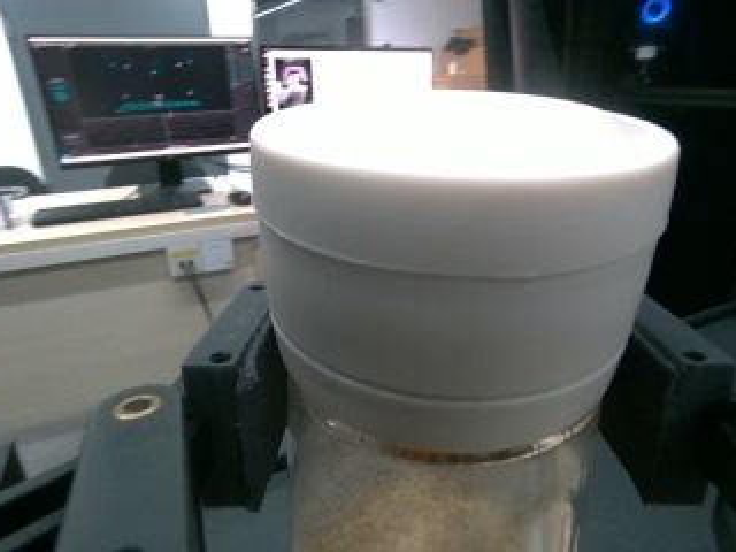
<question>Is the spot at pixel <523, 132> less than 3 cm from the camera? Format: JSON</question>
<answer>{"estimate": false}</answer>
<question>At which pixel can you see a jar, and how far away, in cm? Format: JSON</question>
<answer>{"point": [463, 300], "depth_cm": 6}</answer>
